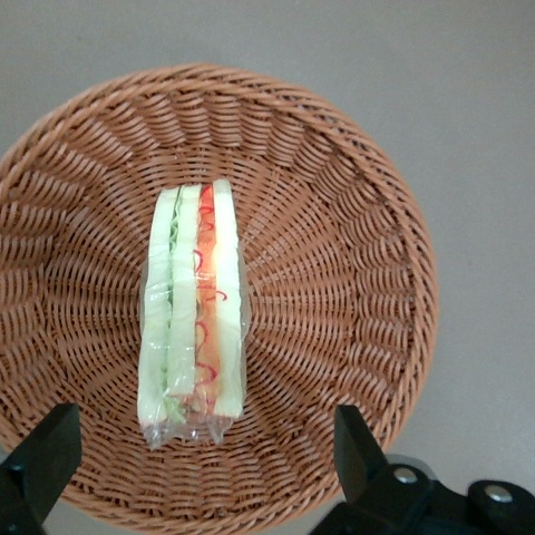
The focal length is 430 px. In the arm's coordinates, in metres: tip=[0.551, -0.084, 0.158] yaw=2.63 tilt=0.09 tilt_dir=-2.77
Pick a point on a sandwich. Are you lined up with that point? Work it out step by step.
Sandwich: at (192, 319)
Where the gripper would land: (211, 383)
Gap right in the image ≈ -0.008 m
Gap up in the image ≈ 0.027 m
Image right, in the arm's axes = (cos(yaw), sin(yaw)) = (cos(2.63), sin(2.63)) = (-0.872, 0.490)
Image up, in the arm's axes = (-sin(yaw), cos(yaw)) = (-0.490, -0.872)
Move = gap right × image right + gap up × image up = -0.008 × (-0.872, 0.490) + 0.027 × (-0.490, -0.872) = (-0.006, -0.027) m
Target = tip + move = (0.551, -0.084) + (-0.006, -0.027) = (0.545, -0.111) m
Length of the move = √((-0.006)² + (-0.027)²) = 0.028 m
Lined up (within 0.02 m)? 0.028 ≥ 0.02, so no
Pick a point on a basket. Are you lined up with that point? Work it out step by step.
Basket: at (28, 279)
Where the gripper would land: (211, 383)
Gap right in the image ≈ -0.121 m
Gap up in the image ≈ 0.039 m
Image right, in the arm's axes = (cos(yaw), sin(yaw)) = (cos(2.63), sin(2.63)) = (-0.872, 0.490)
Image up, in the arm's axes = (-sin(yaw), cos(yaw)) = (-0.490, -0.872)
Move = gap right × image right + gap up × image up = -0.121 × (-0.872, 0.490) + 0.039 × (-0.490, -0.872) = (0.086, -0.093) m
Target = tip + move = (0.551, -0.084) + (0.086, -0.093) = (0.637, -0.177) m
Length of the move = √(0.086² + (-0.093)²) = 0.127 m
Lined up (within 0.02 m)? 0.127 ≥ 0.02, so no
